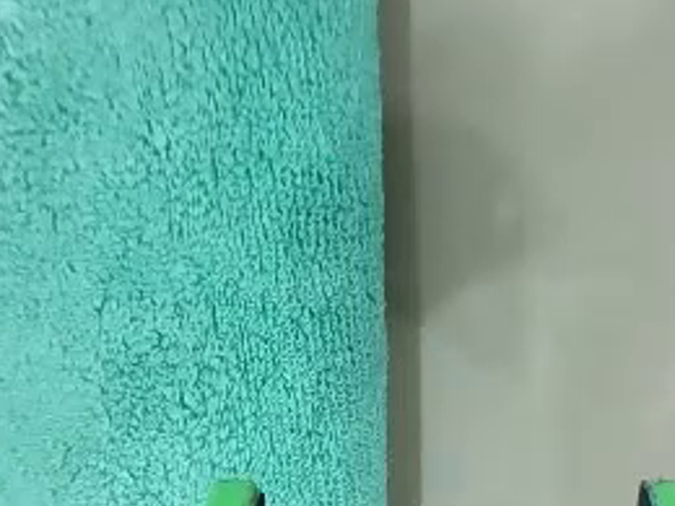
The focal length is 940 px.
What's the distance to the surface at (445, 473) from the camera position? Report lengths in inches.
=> 8.2 in
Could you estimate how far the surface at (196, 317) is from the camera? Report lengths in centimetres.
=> 20.0 cm
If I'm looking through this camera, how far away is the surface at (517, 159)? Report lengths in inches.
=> 7.3 in
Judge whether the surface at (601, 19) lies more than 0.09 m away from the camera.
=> yep
